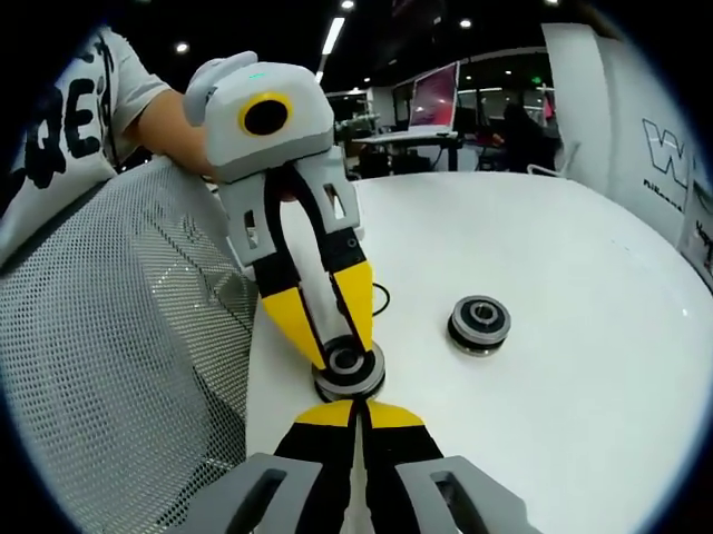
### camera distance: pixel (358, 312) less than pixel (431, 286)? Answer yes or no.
Yes

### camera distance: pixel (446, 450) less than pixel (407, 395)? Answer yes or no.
Yes

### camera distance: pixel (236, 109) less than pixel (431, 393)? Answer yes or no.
Yes

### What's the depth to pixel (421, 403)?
11.7 centimeters

